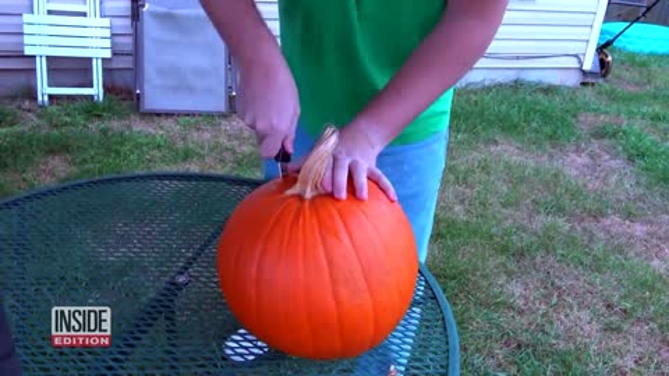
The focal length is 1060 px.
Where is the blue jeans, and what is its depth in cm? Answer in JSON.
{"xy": [403, 177], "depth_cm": 213.2}
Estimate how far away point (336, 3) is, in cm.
201.0
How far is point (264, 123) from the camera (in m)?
1.78
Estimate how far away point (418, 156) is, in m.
2.13
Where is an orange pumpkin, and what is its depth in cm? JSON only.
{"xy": [317, 263], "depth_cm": 169.3}
